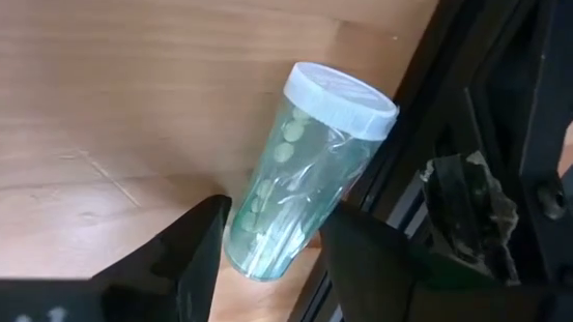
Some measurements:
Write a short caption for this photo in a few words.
Capped translucent bottle between gripper fingers
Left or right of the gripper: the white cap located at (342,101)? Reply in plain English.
My answer: right.
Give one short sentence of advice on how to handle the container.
Hold it gently around its sides so it doesn't get squashed or slip.
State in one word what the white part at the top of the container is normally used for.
Sealing
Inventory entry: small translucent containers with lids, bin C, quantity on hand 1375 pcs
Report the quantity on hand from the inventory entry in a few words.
1375 pcs
